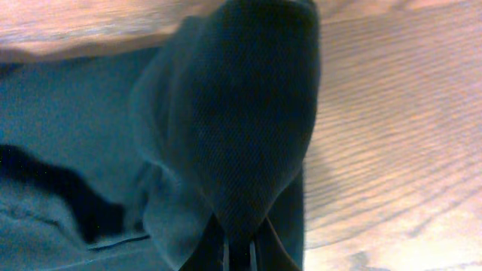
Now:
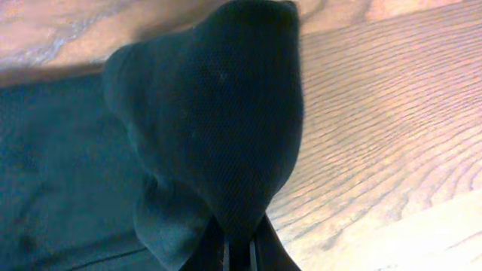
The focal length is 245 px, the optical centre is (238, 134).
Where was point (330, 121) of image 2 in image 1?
[434, 104]
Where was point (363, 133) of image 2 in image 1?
[468, 119]
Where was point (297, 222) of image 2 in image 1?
[387, 205]
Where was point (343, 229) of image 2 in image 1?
[432, 217]
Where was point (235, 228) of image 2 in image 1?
on the gripper
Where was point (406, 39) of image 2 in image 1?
out of view
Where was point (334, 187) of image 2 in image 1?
[429, 173]
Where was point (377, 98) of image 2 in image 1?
out of view
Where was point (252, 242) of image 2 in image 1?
on the gripper
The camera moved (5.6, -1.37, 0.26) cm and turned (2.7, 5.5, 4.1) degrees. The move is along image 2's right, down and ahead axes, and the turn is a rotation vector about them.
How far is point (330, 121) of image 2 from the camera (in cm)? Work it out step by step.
In image 1: (434, 104)
Lens distortion: small
Corrected for the turn = (434, 104) rotated by (-2.7, -5.5, -4.1) degrees = (395, 105)
Parallax in x = 395 - 330 = 65 px
Pixels from centre = 395 - 238 = 157 px
Depth = (focal length · move right - pixels from centre · move ahead) / parallax = (245 · 5.6 - 157 · 0.26) / 65 = (1372 - 40.82) / 65 = 1331.18 / 65 = 20.5 cm
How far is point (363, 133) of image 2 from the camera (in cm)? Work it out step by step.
In image 1: (468, 119)
Lens distortion: small
Corrected for the turn = (468, 119) rotated by (-2.7, -5.5, -4.1) degrees = (426, 117)
Parallax in x = 426 - 363 = 63 px
Pixels from centre = 426 - 238 = 188 px
Depth = (focal length · move right - pixels from centre · move ahead) / parallax = (245 · 5.6 - 188 · 0.26) / 63 = (1372 - 48.88) / 63 = 1323.12 / 63 = 21.0 cm
